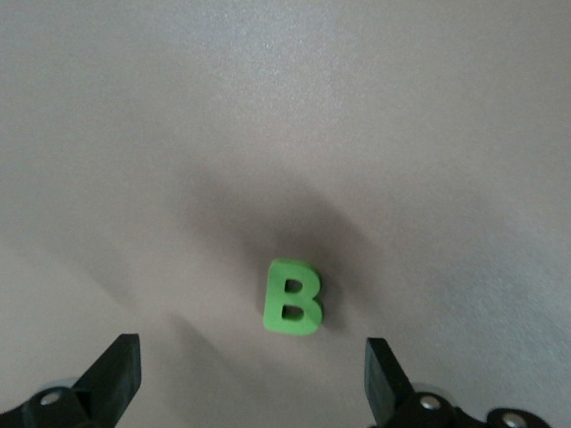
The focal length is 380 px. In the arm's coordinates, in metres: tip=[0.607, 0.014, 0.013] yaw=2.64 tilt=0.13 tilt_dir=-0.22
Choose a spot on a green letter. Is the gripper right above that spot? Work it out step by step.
Green letter: pixel (292, 313)
Where the gripper would land: (259, 339)
Gap right in the image ≈ 0.016 m
Gap up in the image ≈ 0.014 m
Image right, in the arm's axes = (cos(yaw), sin(yaw)) = (cos(2.64), sin(2.64)) = (-0.877, 0.481)
Image up, in the arm's axes = (-sin(yaw), cos(yaw)) = (-0.481, -0.877)
Move = gap right × image right + gap up × image up = 0.016 × (-0.877, 0.481) + 0.014 × (-0.481, -0.877) = (-0.021, -0.005) m
Goal = tip + move = (0.607, 0.014) + (-0.021, -0.005) = (0.586, 0.009) m
Length of the move = √((-0.021)² + (-0.005)²) = 0.022 m
Lined up (within 0.02 m)? 0.022 ≥ 0.02, so no
